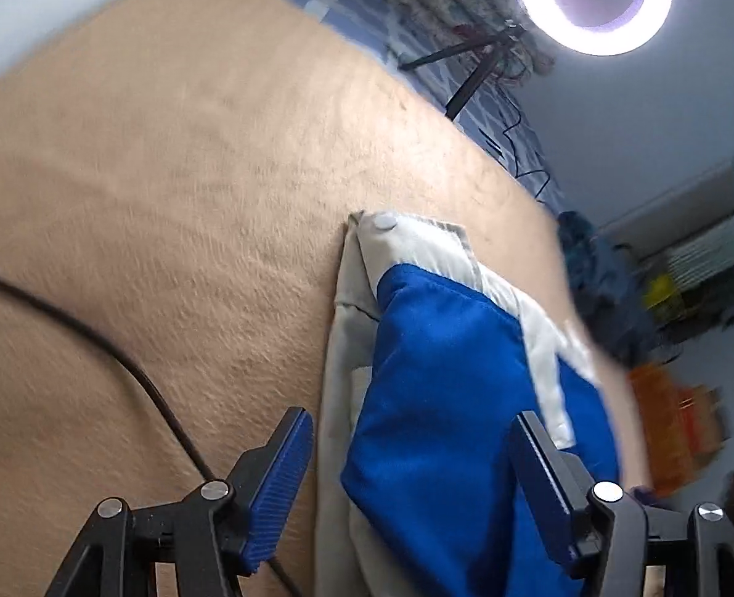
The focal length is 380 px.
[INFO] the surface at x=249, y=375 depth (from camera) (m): 0.160
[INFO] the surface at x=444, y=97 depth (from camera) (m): 0.582
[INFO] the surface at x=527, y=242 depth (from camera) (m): 0.507
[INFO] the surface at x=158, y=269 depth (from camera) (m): 0.149
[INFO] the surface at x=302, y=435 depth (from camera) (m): 0.101
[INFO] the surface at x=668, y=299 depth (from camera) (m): 1.905
